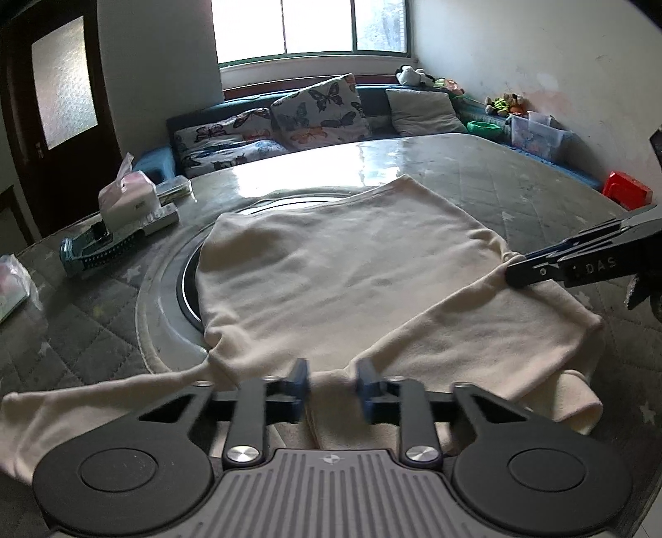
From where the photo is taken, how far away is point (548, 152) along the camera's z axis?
5.091 ft

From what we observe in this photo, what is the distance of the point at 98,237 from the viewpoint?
338 millimetres

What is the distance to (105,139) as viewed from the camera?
59.95 inches

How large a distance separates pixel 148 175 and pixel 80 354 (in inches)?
47.83

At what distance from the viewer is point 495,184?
41.6 cm

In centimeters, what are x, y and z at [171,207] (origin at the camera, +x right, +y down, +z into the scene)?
(-22.0, -11.5, 36.9)

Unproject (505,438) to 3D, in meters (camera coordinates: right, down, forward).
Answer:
(0.041, 0.035, 0.059)

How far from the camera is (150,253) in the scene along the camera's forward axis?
0.31m

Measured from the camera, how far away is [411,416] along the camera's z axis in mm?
78

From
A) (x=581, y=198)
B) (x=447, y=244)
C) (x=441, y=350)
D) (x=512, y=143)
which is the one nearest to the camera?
(x=441, y=350)

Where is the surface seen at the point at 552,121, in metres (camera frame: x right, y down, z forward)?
(1.517, -1.168, 1.461)

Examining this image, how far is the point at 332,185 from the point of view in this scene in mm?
421

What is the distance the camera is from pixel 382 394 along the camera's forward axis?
102 millimetres

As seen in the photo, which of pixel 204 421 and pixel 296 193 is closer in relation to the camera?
pixel 204 421

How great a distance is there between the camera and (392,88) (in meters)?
2.00

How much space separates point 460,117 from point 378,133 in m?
0.87

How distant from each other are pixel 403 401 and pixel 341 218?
0.899 ft

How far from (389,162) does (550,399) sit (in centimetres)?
45.8

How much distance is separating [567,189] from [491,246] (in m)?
0.35

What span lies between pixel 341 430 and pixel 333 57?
10.258ft

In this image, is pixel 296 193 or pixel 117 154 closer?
pixel 296 193

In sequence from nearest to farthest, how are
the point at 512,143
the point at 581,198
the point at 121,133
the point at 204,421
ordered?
the point at 204,421 → the point at 581,198 → the point at 121,133 → the point at 512,143

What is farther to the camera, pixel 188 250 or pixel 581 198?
pixel 581 198
